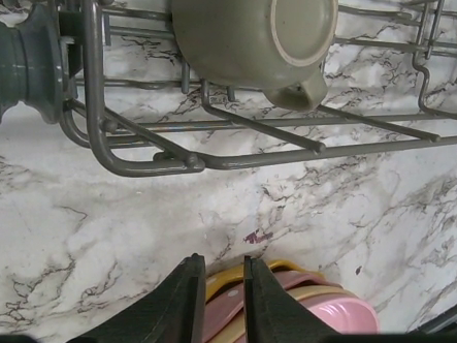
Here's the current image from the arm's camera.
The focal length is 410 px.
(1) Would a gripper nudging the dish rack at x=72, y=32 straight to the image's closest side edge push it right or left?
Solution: left
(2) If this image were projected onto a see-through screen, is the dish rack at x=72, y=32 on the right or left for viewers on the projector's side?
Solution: left
